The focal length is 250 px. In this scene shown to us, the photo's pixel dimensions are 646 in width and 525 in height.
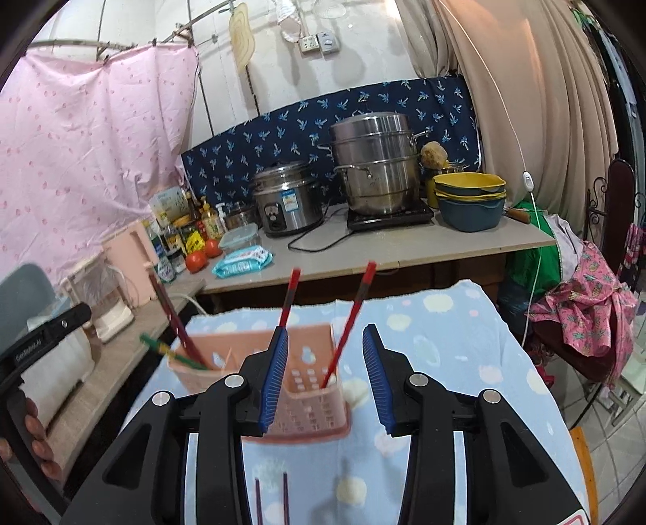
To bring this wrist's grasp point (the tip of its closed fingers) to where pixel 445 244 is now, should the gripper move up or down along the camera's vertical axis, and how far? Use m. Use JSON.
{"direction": "up", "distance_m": 0.109}

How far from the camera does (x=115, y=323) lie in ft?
1.66

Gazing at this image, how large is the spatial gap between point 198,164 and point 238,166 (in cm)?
24.6

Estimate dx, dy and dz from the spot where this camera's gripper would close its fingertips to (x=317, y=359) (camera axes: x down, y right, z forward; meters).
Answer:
(0.065, -0.009, 0.146)

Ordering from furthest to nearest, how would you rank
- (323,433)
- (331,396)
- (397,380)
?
(323,433), (331,396), (397,380)

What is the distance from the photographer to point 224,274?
0.72 m

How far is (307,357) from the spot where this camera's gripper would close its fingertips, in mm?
160

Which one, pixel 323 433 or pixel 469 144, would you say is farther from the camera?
pixel 469 144

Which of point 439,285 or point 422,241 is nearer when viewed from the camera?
point 422,241

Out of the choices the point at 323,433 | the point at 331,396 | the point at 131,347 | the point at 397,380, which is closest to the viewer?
the point at 397,380

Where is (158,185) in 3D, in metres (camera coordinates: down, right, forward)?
(-0.424, -0.819, 0.979)

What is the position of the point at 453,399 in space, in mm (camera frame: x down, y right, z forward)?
(44, 44, 69)

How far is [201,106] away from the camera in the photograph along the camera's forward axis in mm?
1031

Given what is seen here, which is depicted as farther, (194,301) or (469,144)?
(469,144)

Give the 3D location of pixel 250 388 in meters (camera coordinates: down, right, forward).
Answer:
(0.039, -0.025, 0.075)

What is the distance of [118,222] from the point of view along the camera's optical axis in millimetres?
724

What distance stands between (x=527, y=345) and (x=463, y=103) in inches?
39.23

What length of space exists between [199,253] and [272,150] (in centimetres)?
56.8

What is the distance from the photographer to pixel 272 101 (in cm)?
101.0

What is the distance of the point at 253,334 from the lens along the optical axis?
26.6cm

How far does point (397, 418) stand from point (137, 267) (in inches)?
32.08

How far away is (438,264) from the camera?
706 mm

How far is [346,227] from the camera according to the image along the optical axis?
875 mm

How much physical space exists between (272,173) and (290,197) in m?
0.11

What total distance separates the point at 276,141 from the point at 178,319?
989 millimetres

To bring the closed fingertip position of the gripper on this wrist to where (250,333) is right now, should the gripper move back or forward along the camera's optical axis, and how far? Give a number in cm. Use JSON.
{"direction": "forward", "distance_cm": 13.6}

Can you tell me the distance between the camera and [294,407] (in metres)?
0.23
